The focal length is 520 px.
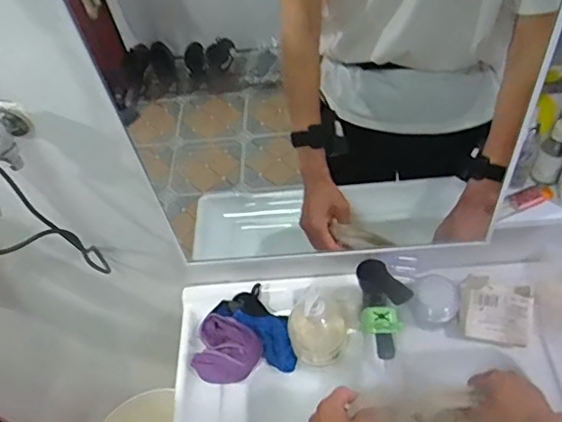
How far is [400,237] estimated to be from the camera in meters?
0.95

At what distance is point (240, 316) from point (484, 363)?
0.37 m

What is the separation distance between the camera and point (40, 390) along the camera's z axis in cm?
137.7

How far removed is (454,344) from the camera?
77.5 cm

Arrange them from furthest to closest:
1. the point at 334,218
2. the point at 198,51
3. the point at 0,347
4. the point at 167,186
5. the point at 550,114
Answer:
the point at 198,51 > the point at 167,186 > the point at 0,347 > the point at 334,218 > the point at 550,114

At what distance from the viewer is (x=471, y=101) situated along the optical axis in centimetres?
84.4

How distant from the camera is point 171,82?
2517 mm

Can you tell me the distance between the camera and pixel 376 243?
2.518 ft

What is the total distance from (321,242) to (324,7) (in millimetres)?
370

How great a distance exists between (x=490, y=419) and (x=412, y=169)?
1.535 ft

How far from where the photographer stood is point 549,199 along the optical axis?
57.8 cm

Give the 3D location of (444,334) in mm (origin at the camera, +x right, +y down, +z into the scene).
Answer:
(246, 186, 781)

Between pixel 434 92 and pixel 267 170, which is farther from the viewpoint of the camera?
pixel 267 170

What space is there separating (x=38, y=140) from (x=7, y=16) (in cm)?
15.4

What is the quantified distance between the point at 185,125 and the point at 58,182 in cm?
178.7

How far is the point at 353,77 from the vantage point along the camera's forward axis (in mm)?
879

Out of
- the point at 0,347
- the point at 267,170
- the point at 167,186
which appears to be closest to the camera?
the point at 0,347

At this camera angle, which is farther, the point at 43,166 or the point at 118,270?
the point at 118,270

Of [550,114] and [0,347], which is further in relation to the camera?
[0,347]

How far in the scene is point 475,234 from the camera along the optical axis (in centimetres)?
76.9

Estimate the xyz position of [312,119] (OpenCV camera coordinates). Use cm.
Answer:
(4.9, -14.1, 79.8)

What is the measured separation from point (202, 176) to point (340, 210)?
55.90 inches

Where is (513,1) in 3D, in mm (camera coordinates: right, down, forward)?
(314, -283, 701)
